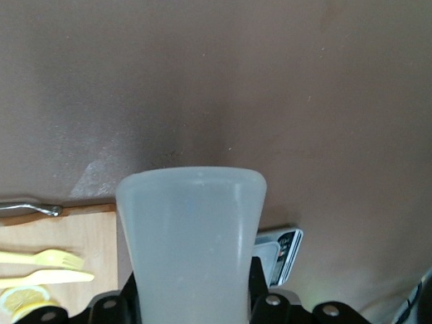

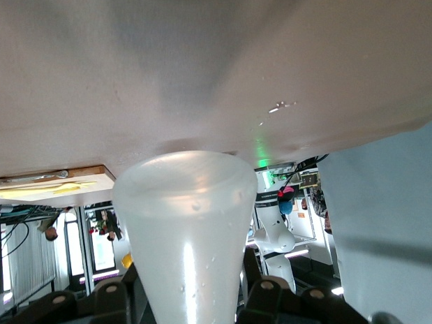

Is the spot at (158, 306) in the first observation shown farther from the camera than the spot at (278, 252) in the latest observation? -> no
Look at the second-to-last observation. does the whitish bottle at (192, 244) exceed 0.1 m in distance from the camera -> yes
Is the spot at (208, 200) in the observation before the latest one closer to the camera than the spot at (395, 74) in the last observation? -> yes
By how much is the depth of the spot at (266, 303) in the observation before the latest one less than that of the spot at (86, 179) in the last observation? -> 0.419 m
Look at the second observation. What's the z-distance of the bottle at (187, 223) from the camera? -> 0.104 m
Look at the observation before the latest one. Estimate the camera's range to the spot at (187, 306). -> 0.136 m
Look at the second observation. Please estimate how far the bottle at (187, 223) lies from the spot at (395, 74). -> 0.305 m
